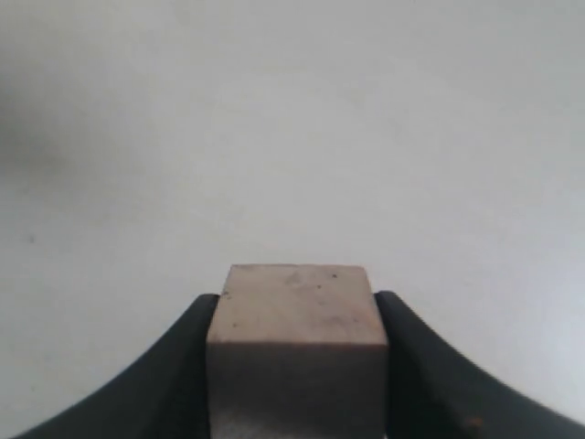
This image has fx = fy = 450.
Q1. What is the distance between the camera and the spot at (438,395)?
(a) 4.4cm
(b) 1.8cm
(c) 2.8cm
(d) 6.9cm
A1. d

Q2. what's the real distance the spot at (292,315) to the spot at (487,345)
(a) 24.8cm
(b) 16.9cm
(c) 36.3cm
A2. b

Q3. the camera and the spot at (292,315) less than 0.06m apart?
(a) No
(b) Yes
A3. a

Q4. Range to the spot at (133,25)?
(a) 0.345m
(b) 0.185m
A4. b

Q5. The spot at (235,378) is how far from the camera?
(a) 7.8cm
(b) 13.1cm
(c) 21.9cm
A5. a

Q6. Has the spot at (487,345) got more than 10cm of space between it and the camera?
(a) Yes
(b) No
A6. a

